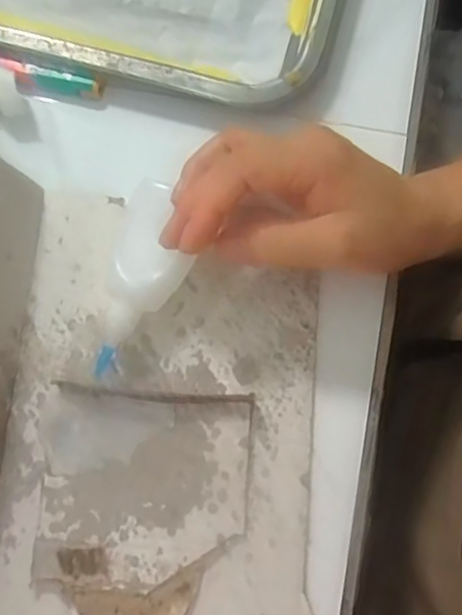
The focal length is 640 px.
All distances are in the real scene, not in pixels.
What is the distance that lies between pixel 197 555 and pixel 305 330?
12.5 centimetres

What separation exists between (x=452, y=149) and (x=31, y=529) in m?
0.696

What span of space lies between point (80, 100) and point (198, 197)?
12.6 centimetres

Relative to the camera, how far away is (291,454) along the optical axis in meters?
0.321

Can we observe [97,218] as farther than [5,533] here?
Yes

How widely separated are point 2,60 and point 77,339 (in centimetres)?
16.6

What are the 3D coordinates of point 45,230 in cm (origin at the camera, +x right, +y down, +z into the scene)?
(-10.1, -4.2, 34.6)

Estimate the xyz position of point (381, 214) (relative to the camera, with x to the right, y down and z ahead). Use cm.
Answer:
(6.8, -4.2, 29.0)

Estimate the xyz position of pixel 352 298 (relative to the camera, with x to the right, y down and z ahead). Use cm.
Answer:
(6.5, -0.4, 34.5)

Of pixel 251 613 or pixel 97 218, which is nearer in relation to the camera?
pixel 251 613

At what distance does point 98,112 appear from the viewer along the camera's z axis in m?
0.370

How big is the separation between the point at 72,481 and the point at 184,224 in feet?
0.458

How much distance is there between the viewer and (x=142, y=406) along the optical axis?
323 mm

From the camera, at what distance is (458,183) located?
1.054ft

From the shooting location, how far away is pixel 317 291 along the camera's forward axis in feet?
1.124

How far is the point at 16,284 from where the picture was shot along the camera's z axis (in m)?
0.332

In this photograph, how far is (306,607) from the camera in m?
0.305

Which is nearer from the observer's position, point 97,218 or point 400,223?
point 400,223

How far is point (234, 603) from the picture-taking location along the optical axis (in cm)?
30.5

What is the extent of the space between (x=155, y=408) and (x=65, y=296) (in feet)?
0.254

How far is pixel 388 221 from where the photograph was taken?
0.953ft
